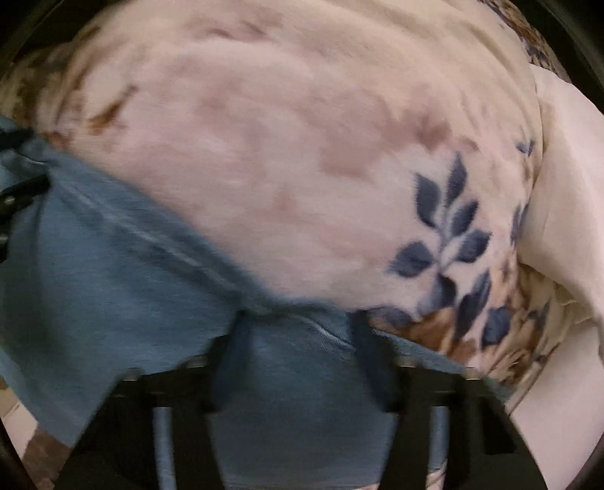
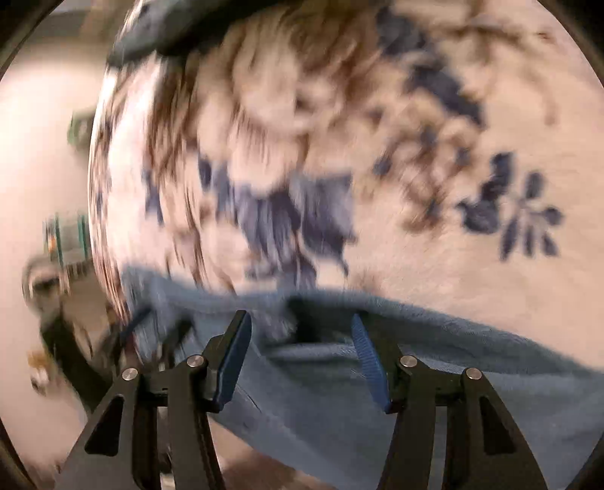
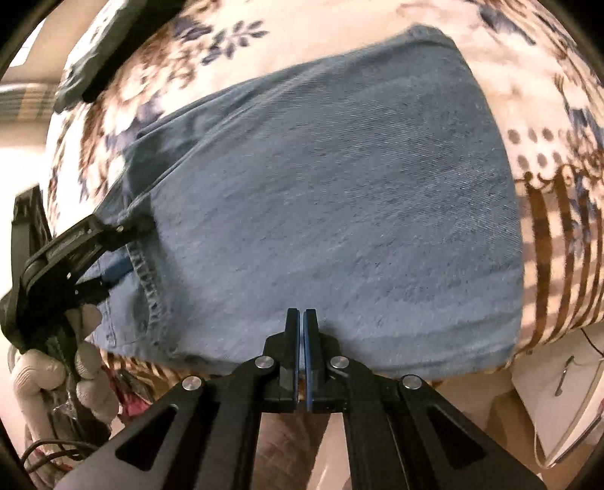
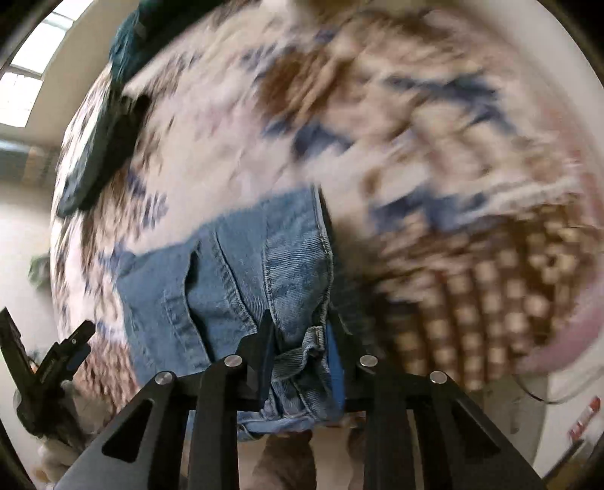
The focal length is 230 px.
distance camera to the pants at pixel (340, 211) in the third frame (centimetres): 14.4
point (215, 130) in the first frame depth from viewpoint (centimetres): 8.0
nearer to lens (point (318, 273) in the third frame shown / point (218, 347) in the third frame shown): point (318, 273) in the third frame shown
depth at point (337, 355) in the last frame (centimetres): 7.8
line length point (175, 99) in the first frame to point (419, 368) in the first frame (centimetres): 14.4
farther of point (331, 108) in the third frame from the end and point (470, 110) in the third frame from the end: point (331, 108) in the third frame from the end
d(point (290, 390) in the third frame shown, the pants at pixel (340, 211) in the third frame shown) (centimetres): 10.9
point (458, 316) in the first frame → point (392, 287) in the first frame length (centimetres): 6.2
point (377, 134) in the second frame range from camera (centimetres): 14.2
